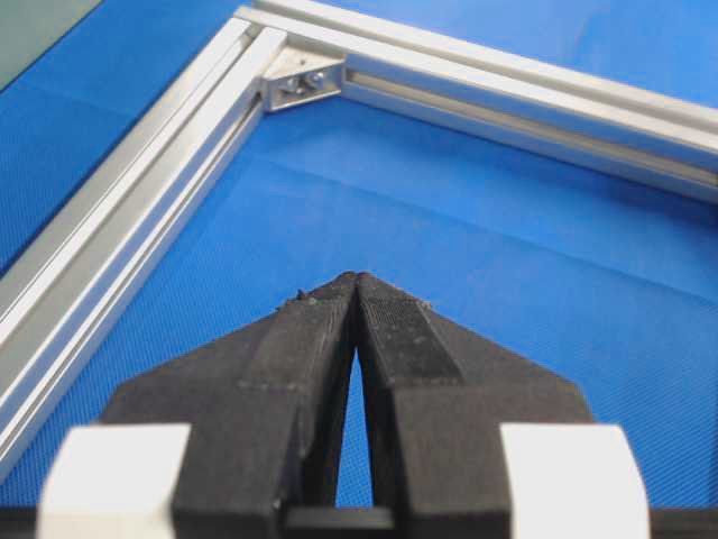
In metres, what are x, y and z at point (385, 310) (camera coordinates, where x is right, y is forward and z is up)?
(0.006, 0.118, -0.008)

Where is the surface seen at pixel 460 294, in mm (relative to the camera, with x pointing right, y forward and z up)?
(43, 267, -11)

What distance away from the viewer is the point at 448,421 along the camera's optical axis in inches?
2.81

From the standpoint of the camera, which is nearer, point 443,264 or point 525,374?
point 525,374

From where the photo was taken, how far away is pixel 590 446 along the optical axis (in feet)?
0.221

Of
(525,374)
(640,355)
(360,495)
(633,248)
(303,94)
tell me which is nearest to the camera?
(525,374)

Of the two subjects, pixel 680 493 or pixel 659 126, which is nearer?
pixel 680 493

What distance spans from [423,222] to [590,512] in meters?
0.231

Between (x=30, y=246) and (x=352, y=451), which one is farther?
(x=30, y=246)

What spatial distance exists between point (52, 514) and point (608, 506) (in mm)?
49

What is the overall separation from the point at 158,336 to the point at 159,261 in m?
0.034

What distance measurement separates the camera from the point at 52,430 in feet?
0.744

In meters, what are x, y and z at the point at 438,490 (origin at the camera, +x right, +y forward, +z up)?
(0.008, 0.064, -0.020)

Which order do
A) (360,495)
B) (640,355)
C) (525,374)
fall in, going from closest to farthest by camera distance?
(525,374) < (360,495) < (640,355)

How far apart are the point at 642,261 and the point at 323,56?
0.161 meters

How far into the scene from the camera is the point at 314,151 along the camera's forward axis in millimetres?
313

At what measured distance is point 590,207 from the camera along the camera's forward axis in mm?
298

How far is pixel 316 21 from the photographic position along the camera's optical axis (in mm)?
333

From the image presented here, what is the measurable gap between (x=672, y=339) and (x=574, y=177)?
84 mm

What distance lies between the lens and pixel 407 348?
96mm

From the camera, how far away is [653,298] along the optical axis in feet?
0.884

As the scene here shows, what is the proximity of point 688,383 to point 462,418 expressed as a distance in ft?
0.679

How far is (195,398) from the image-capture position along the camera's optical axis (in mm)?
75
